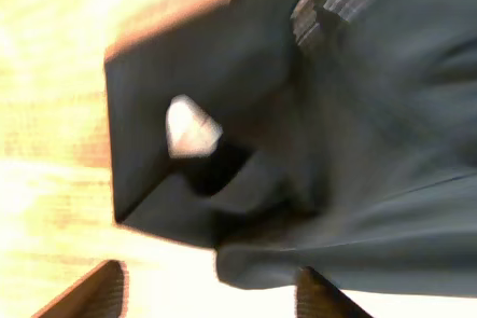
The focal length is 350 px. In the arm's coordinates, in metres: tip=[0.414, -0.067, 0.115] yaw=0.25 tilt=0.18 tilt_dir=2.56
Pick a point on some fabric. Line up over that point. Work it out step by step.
Fabric: at (387, 190)
Where the gripper would land: (234, 147)
Gap right in the picture ~ 0.089 m
Gap up in the picture ~ -0.020 m
Picture right, in the arm's axes = (cos(yaw), sin(yaw)) = (cos(0.25), sin(0.25)) = (0.969, 0.247)
Picture up, in the arm's axes = (-sin(yaw), cos(yaw)) = (-0.247, 0.969)
Move = gap right * picture right + gap up * picture up = 0.089 * (0.969, 0.247) + (-0.020) * (-0.247, 0.969) = (0.091, 0.003) m
Goal = tip + move = (0.414, -0.067) + (0.091, 0.003) = (0.505, -0.064) m
Distance to move = sqrt(0.091**2 + 0.003**2) = 0.091 m
Already lined up (within 0.02 m)? 0.091 >= 0.02, so no
